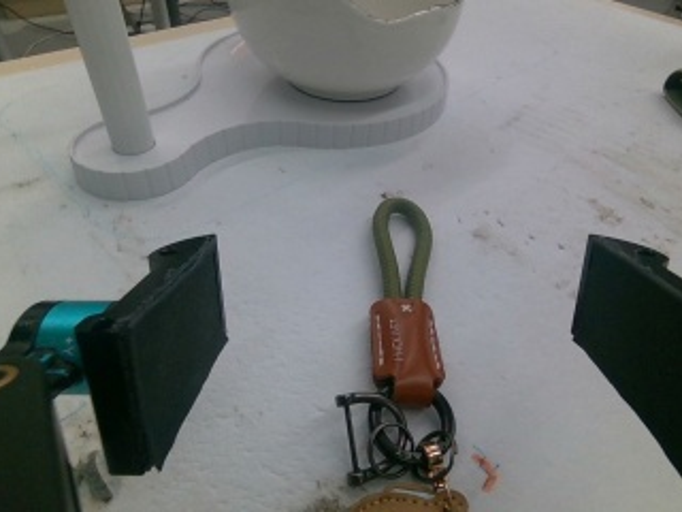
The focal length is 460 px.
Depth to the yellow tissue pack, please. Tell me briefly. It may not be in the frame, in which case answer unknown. unknown
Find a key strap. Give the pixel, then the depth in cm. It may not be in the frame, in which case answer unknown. (403, 321), 16.7 cm
